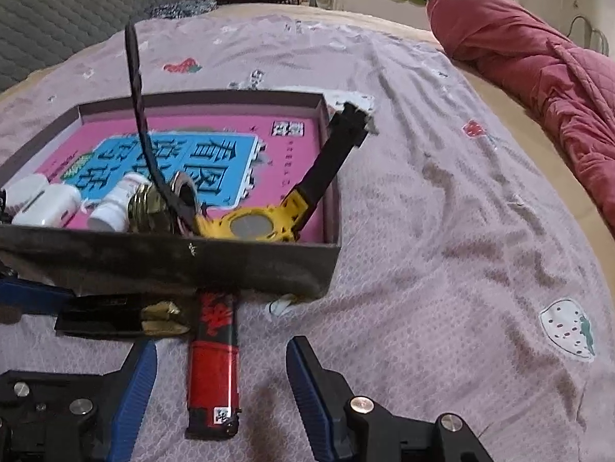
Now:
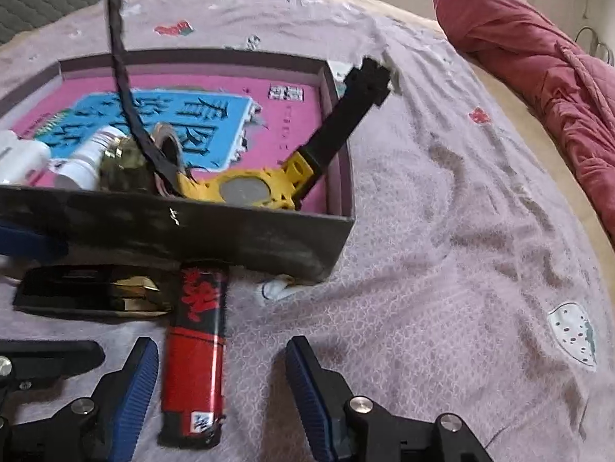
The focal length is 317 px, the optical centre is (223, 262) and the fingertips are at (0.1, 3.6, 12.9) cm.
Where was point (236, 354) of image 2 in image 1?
[249, 361]
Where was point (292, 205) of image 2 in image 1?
[291, 236]
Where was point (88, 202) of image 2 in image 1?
[116, 240]
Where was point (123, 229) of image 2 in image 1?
[150, 261]
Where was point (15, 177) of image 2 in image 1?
[51, 218]
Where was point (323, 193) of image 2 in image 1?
[320, 222]
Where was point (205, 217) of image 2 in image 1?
[217, 250]
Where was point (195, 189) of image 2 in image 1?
[209, 227]
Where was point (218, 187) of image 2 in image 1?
[229, 224]
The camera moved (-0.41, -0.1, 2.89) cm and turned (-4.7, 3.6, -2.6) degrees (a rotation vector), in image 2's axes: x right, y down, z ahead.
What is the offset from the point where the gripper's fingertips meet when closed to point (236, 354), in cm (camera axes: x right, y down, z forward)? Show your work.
In image 1: (249, 361)
Lens distortion: too large to triangulate
Depth ≈ 12.3 cm
Right of the camera = (x − centre x) × depth ÷ focal length = (236 − 223) × 12.3 ÷ 317 = 0.5 cm
Down from the camera = (y − centre y) × depth ÷ focal length = (354 − 262) × 12.3 ÷ 317 = 3.6 cm
Offset = (right, down, depth) − fingertips = (0.5, 3.6, 12.3) − (0.1, 3.6, 12.9) = (0.4, 0.0, -0.6) cm
If I closed now, would that point be between the fingertips? yes
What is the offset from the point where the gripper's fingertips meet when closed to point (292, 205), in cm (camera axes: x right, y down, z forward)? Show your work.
In image 1: (291, 236)
Lens distortion: small
Without the rotation = (291, 236) rotated by (4.7, -3.6, 2.6) degrees = (273, 213)
Shift in x = 273 − 292 = -19 px
Pixels from centre = 273 − 223 = 50 px
Depth = (focal length × move right − pixels from centre × move ahead) ÷ shift = (317 × (-0.41) − 50 × 2.89) ÷ (-19) = (-129.97 − 144.5) ÷ (-19) = -274.47 ÷ (-19) = 14.4 cm
Right of the camera = (x − centre x) × depth ÷ focal length = (292 − 223) × 14.4 ÷ 317 = 3.1 cm
Down from the camera = (y − centre y) × depth ÷ focal length = (205 − 262) × 14.4 ÷ 317 = -2.6 cm
Offset = (right, down, depth) − fingertips = (3.1, -2.6, 14.4) − (0.1, 3.6, 12.9) = (3.0, -6.2, 1.5) cm
If I closed now, would that point be between the fingertips? no
